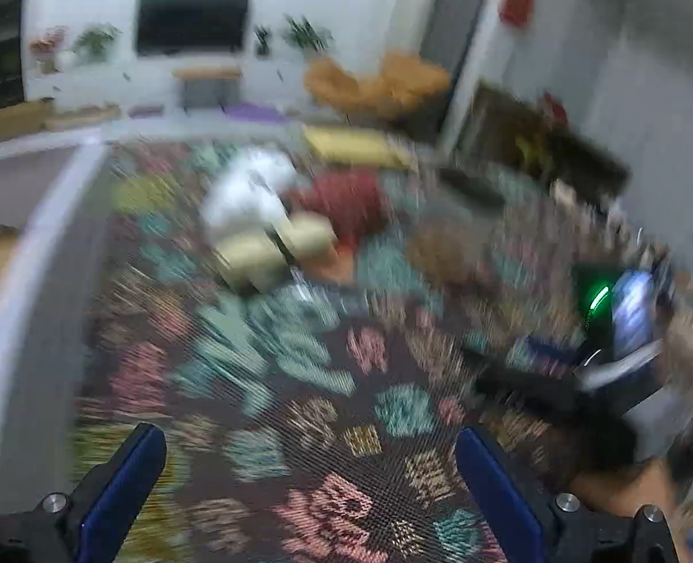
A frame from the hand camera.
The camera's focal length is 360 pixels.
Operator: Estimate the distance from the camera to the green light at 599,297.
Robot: ~155 mm
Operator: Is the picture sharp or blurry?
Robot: It is blurry, with much of the scene smeared as if by motion.
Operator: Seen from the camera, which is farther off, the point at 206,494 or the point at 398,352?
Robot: the point at 398,352
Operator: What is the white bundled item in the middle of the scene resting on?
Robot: the dark patterned fabric
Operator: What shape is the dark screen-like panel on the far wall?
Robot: It looks rectangular.
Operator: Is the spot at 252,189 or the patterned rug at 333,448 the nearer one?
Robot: the patterned rug
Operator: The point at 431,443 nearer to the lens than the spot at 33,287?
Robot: no
